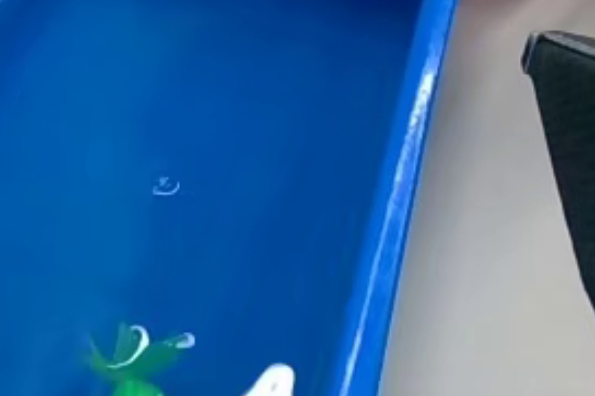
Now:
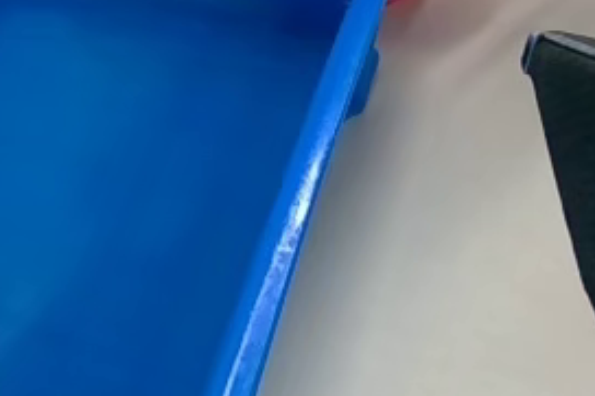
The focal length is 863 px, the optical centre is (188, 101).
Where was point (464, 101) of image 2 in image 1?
hidden
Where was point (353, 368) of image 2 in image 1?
[452, 321]
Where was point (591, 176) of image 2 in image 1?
on the gripper
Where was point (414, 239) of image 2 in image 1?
[499, 196]
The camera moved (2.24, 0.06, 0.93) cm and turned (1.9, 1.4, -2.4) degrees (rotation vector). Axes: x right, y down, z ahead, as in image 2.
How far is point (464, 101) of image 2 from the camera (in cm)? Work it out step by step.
Match in image 1: hidden, so can't triangulate
Depth by eye ≈ 33.6 cm
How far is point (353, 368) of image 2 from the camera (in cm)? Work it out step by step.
Match in image 1: (452, 321)
Lens distortion: small
Corrected for the turn = (452, 321) rotated by (-1.9, -1.4, 2.4) degrees = (421, 361)
Parallax in x = 421 - 353 = 68 px
Pixels from centre = 421 - 188 = 233 px
Depth = (focal length × move right - pixels from centre × move ahead) / parallax = (863 × 2.24 - 233 × 0.93) / 68 = (1933.12 - 216.69) / 68 = 1716.43 / 68 = 25.2 cm
